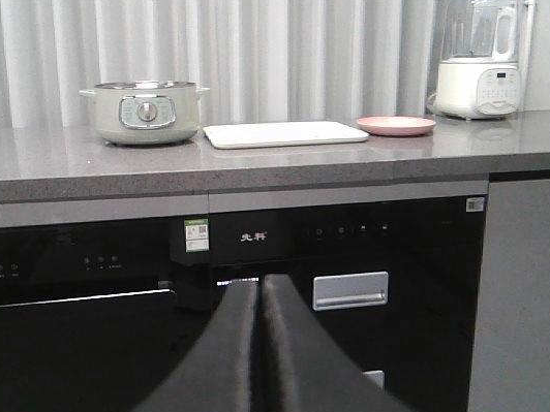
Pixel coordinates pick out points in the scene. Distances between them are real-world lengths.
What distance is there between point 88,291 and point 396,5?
4.003 ft

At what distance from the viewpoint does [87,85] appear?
1.490 meters

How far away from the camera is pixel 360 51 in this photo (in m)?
1.579

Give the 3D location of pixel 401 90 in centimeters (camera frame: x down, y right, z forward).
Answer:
(-38.4, 41.8, 169.2)

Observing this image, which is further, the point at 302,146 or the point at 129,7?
the point at 129,7

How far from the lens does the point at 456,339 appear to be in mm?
1186

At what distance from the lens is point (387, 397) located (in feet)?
0.234

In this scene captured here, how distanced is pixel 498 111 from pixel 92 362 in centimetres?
126.5

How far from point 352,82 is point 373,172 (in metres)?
0.685

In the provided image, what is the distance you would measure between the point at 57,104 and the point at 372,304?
41.76 inches

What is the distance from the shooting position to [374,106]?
1.682 meters

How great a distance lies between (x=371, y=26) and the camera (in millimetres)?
1599

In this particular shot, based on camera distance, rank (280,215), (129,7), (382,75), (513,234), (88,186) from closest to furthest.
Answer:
(88,186) < (280,215) < (513,234) < (129,7) < (382,75)

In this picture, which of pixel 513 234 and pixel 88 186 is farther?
pixel 513 234

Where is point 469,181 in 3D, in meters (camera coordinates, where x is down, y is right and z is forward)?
(-0.052, 0.402, 1.073)

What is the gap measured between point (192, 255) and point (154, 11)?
0.793 meters

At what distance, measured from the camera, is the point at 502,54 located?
1510mm

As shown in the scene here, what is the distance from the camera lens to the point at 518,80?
1490mm

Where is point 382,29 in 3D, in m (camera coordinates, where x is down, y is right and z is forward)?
(-0.559, 0.337, 1.605)

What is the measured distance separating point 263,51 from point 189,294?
0.851m

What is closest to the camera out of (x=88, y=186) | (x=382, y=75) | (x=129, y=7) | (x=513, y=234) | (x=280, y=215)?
(x=88, y=186)

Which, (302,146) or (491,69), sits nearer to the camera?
(302,146)

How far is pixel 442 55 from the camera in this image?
5.341 ft
